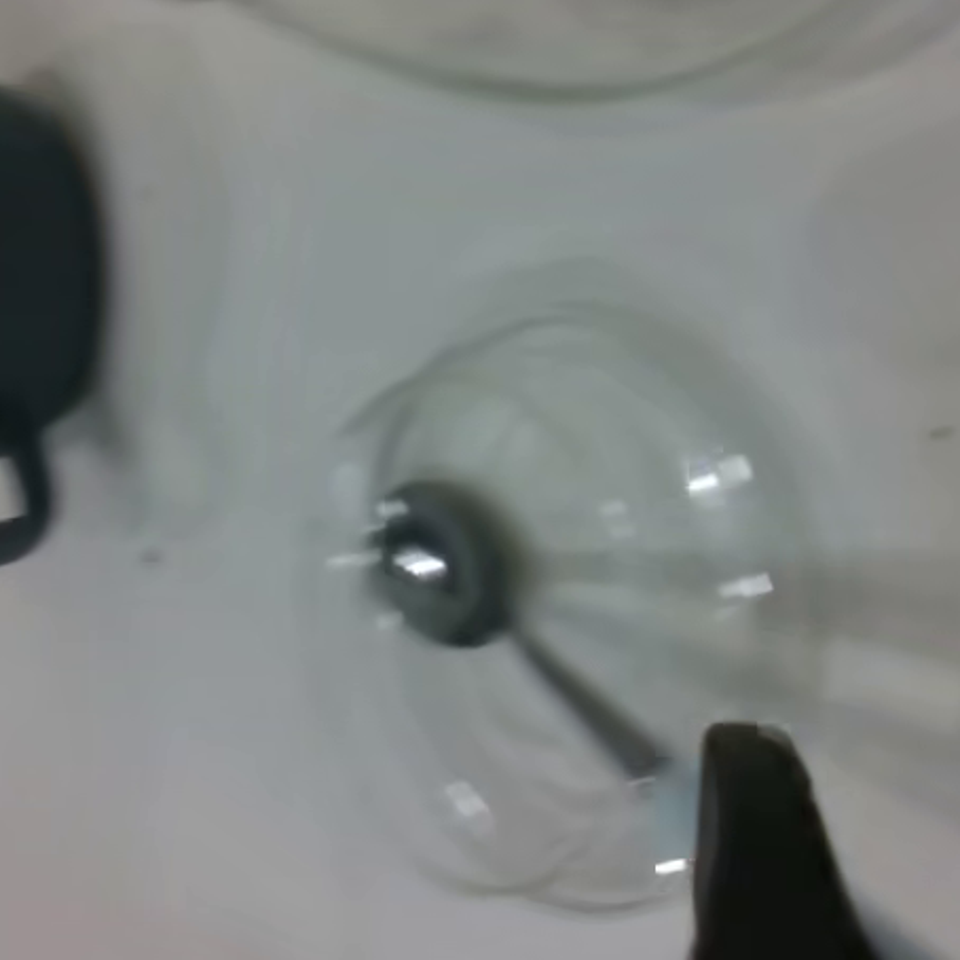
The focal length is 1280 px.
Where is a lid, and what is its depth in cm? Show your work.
Position in the image: (582, 419)
Edges: (536, 897), (597, 306)
Apparent size = √((597 − 536)² + (897 − 306)²) = 594 px
True size ≈ 9.5 cm
Depth = focal length × true size ÷ apparent size = 1280 × 9.5 ÷ 594 = 20.5 cm
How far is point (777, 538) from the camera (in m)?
0.168
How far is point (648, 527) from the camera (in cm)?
18.4
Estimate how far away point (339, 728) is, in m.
0.245
